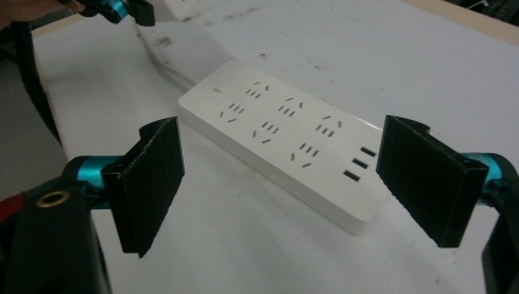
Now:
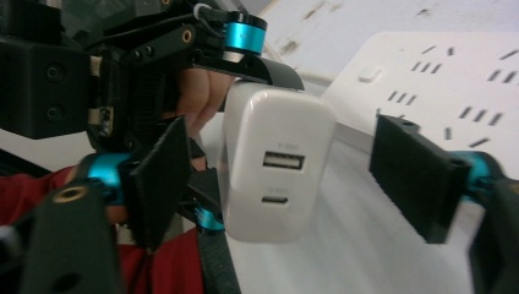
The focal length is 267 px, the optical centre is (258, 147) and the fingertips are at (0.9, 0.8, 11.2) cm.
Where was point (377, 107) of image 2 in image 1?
[222, 110]
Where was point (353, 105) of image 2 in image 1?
[207, 105]
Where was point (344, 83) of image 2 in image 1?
[203, 89]
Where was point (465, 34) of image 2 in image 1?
[275, 81]
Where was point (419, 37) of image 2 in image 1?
[253, 73]
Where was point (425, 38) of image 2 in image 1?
[256, 75]
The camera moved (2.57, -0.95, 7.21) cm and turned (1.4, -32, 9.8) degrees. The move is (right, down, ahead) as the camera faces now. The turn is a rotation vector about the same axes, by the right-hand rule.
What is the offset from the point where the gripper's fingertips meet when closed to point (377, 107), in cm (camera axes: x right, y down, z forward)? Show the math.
In image 1: (222, 110)
Lens distortion: small
Corrected for the turn = (222, 110) rotated by (-1.4, 32, -9.8) degrees = (372, 108)
Parallax in x = 372 - 377 = -5 px, too small to triangulate
Depth: about 17.1 cm
Right of the camera = (x - centre x) * depth / focal length = (377 - 258) * 17.1 / 267 = 7.6 cm
Down from the camera = (y - centre y) * depth / focal length = (107 - 147) * 17.1 / 267 = -2.6 cm
From the fingertips = (right, down, depth) - fingertips = (7.6, -2.6, 17.1) - (0.9, 0.8, 11.2) = (6.7, -3.4, 5.9) cm
Between the fingers? no
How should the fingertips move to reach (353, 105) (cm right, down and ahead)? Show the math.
In image 1: (207, 105)
Lens distortion: small
Corrected for the turn = (207, 105) rotated by (-1.4, 32, -9.8) degrees = (354, 106)
Parallax in x = 354 - 353 = 1 px, too small to triangulate
Depth: about 18.5 cm
Right of the camera = (x - centre x) * depth / focal length = (353 - 258) * 18.5 / 267 = 6.6 cm
Down from the camera = (y - centre y) * depth / focal length = (105 - 147) * 18.5 / 267 = -2.9 cm
From the fingertips = (right, down, depth) - fingertips = (6.6, -2.9, 18.5) - (0.9, 0.8, 11.2) = (5.7, -3.7, 7.3) cm
Between the fingers? no
